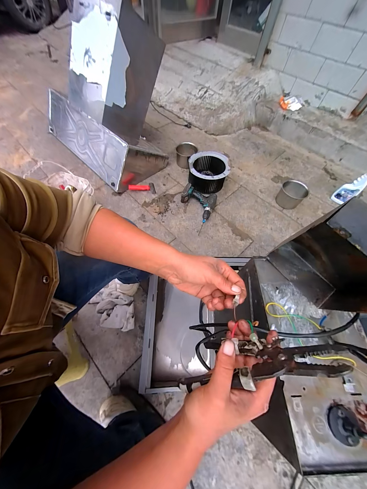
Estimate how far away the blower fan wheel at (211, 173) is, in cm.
109.9
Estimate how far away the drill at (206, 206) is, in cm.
101.0
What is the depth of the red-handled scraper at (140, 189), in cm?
108.0
